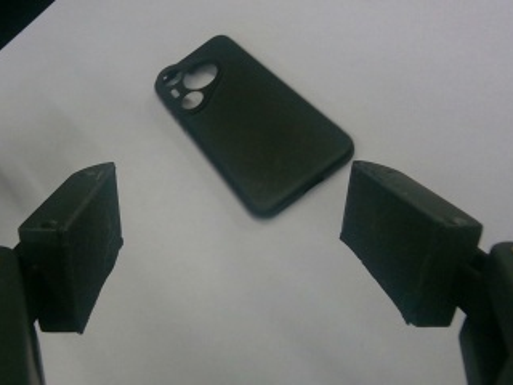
[INFO] breadth of the phone case: 75 mm
[INFO] the phone case depth: 240 mm
